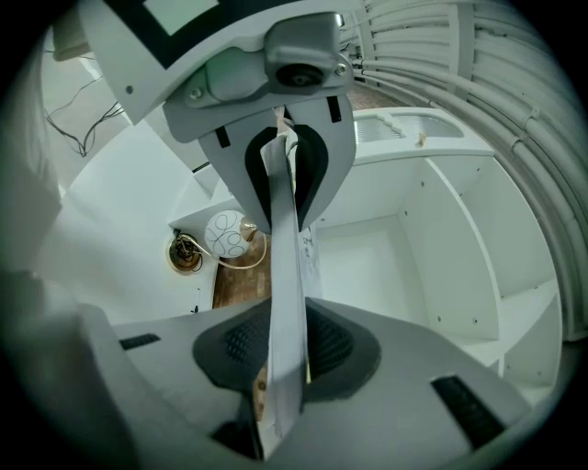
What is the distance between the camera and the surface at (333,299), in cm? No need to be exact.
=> 37 cm from the camera.
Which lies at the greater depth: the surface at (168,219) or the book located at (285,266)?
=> Probably the surface at (168,219).
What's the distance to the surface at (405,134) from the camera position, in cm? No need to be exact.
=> The surface at (405,134) sits about 25 cm away.
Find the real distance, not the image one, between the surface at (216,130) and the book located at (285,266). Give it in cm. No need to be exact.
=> Just about 10 cm.
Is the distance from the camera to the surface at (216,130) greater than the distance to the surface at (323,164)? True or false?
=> False
